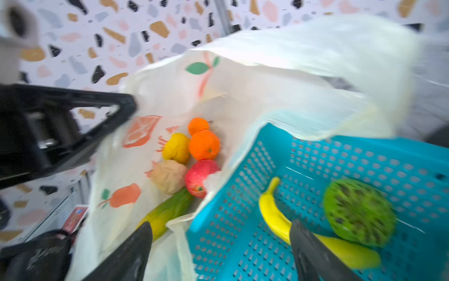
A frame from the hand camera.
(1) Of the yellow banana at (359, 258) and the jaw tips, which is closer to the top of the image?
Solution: the jaw tips
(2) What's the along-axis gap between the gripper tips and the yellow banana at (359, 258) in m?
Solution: 0.038 metres
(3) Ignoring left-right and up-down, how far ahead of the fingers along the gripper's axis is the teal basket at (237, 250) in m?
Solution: 0.090 metres
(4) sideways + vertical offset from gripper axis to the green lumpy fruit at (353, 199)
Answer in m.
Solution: 0.151 metres to the right / 0.049 metres down
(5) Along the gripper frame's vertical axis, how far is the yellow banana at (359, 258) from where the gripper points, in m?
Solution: 0.104 metres down
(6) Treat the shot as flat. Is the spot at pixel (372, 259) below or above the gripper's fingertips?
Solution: below
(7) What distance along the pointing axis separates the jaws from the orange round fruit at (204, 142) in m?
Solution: 0.232 metres
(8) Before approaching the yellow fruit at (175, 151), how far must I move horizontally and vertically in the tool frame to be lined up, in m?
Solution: 0.098 metres to the left / 0.094 metres down
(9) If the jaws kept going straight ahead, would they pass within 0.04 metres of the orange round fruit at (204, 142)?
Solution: no
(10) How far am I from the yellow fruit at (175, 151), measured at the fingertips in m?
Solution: 0.277 metres
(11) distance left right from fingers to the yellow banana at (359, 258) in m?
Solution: 0.157 metres to the right
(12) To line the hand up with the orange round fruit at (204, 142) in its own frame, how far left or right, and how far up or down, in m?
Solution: 0.031 metres to the left / 0.067 metres down
